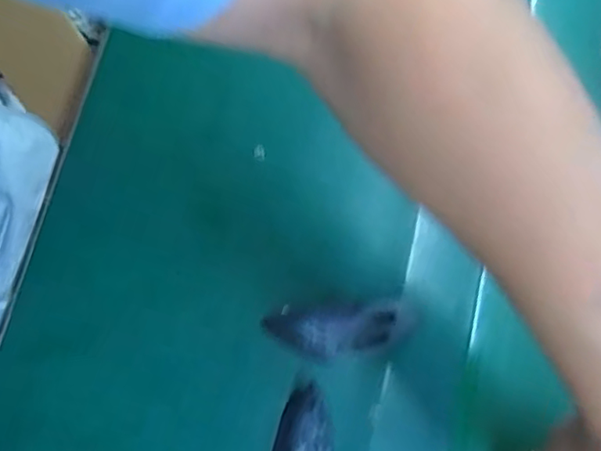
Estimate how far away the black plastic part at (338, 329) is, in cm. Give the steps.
Endpoints: (263, 330), (414, 312)
True size ≈ 10.0 cm
Size in the image = √((414 - 263)² + (330 - 312)²) = 152 px
Focal length ≈ 560 px
Depth = focal length × true size / size in the image = 560 × 10.0 / 152 = 36.8 cm
